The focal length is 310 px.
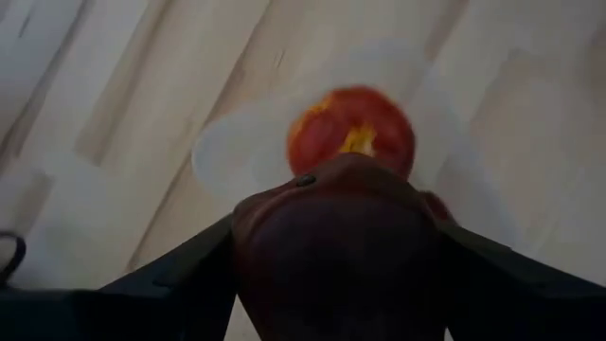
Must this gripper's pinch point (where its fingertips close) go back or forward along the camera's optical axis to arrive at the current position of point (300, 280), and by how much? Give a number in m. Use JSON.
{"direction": "back", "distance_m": 0.030}

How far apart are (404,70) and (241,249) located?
0.23 m

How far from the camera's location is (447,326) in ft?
0.28

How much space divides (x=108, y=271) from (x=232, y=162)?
0.481 feet

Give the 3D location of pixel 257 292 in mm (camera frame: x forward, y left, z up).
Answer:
(81, 13, -31)

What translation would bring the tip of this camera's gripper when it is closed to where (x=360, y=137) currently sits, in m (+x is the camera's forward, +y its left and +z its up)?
(0.062, -0.021, 0.039)

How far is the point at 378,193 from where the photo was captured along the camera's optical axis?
7.8cm

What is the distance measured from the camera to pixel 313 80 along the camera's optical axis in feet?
0.85

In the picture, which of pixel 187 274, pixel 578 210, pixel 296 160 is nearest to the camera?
pixel 187 274

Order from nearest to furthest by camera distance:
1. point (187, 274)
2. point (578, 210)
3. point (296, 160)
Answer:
point (187, 274)
point (296, 160)
point (578, 210)

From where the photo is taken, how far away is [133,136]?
0.27m

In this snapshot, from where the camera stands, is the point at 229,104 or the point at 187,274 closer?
the point at 187,274

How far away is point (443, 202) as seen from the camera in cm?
25.4

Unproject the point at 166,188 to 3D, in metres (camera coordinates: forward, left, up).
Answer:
(0.264, 0.120, -0.014)

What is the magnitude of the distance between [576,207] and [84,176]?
0.42m

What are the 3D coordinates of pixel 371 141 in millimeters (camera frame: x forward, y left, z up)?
(173, -37, 18)

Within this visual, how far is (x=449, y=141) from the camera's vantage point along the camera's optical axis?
0.833 ft

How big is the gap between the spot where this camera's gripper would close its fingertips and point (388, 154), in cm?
8.3

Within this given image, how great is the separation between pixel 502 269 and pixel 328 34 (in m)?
0.24

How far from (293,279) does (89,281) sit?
274 millimetres

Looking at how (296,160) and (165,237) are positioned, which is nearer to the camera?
(296,160)

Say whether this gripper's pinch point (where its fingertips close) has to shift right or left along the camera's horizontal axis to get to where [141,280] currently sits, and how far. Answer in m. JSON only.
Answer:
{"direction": "left", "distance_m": 0.042}

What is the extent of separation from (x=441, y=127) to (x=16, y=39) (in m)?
0.38

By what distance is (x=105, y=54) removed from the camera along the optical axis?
26.5 centimetres

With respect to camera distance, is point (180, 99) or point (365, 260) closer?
point (365, 260)

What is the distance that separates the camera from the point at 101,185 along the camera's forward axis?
26.7 centimetres

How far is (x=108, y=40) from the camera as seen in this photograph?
0.870 ft
